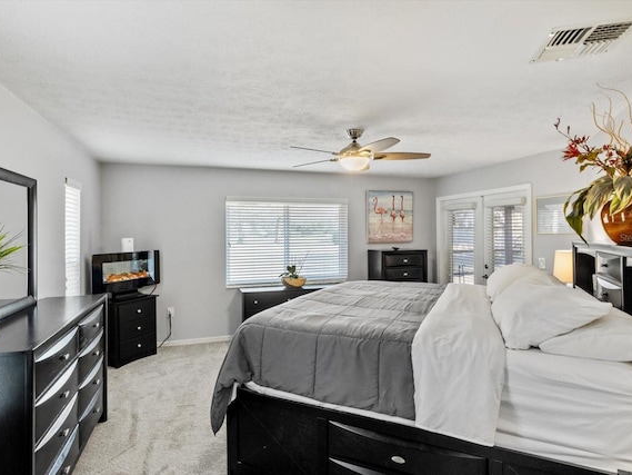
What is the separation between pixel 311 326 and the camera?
2.17 m

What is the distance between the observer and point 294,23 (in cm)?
165

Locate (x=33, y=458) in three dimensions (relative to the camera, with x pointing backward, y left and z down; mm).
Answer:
(-1588, 1274, 999)

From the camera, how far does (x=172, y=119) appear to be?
117 inches

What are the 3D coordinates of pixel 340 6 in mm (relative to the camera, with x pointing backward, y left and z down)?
(-1523, -103, -978)

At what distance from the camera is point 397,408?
1.82 meters

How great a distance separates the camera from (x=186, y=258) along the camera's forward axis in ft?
16.3

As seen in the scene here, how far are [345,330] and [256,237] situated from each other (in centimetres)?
349

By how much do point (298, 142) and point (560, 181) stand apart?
3032mm

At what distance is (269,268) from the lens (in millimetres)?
5420

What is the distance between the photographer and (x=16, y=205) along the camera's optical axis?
2.38m

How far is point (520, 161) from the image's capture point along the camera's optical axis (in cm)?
465

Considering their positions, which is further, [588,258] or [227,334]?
[227,334]

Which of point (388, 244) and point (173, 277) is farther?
point (388, 244)

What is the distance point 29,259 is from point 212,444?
187cm

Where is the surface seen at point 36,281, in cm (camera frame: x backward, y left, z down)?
(-260, 207, 33)

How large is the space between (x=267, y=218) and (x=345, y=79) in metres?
3.35

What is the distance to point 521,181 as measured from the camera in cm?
463

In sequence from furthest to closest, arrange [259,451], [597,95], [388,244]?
1. [388,244]
2. [597,95]
3. [259,451]

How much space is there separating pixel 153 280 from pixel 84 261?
0.85m

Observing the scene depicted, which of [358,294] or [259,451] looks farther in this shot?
[358,294]

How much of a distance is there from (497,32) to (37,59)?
2.44m

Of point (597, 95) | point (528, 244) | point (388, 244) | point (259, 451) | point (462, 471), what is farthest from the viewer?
point (388, 244)
